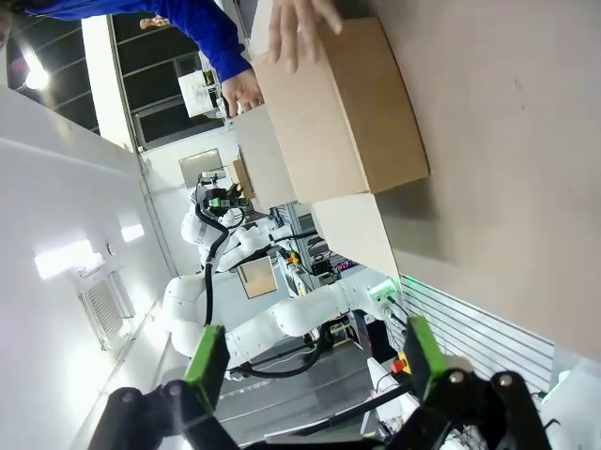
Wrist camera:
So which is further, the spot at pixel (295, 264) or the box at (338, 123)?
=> Looks like the spot at pixel (295, 264).
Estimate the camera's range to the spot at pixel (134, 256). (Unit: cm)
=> About 443.8 cm.
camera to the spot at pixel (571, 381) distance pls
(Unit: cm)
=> 35.8 cm, roughly.
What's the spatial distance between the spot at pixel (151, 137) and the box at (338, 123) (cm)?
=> Around 646.2 cm, point to point.
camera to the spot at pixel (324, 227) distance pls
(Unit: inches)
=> The camera is 29.4 in from the spot at pixel (324, 227).
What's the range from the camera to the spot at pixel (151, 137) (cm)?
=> The camera is 592.4 cm from the spot at pixel (151, 137).
